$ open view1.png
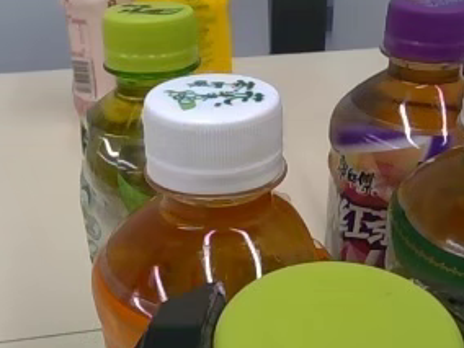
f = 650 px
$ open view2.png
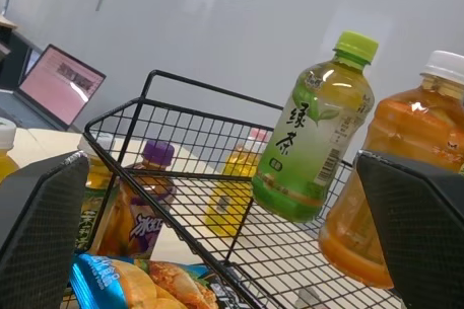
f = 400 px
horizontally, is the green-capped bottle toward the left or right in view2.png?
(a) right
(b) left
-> (a) right
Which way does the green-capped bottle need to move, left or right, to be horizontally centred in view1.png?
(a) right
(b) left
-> (a) right
